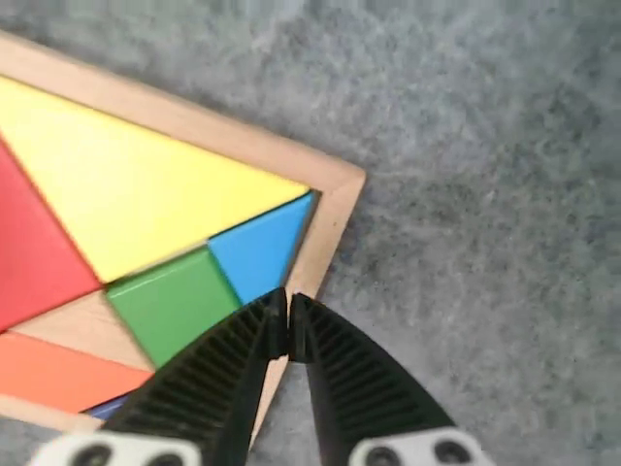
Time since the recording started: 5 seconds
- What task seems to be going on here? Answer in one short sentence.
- A gripper seems to be working on a puzzle of coloured pieces in a wooden frame.
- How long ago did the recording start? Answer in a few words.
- 5 seconds ago
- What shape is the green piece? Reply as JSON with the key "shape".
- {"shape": "square"}
- Depth check: which is nearer the camera, the spot at pixel (596, 399) or the yellow triangle near (147, 194)?
- the yellow triangle near (147, 194)
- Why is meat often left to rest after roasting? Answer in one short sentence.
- Resting helps the meat keep more of its juices when it is cut.
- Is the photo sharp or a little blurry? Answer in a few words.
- A little blurry
- depth from camera for the red triangle near (34, 252)
Answer in inches.
- roughly 5.2 inches
